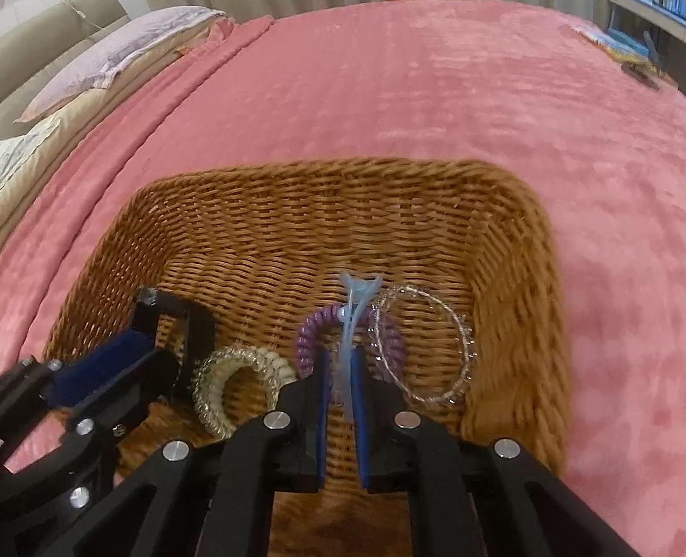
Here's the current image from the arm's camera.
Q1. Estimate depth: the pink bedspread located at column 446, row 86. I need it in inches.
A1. 12.9 in.

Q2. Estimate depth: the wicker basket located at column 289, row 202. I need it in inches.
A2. 7.7 in.

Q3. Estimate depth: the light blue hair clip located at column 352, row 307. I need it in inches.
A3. 6.0 in.

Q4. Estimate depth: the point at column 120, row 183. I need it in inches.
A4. 14.8 in.

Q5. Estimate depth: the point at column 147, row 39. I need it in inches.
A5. 24.3 in.

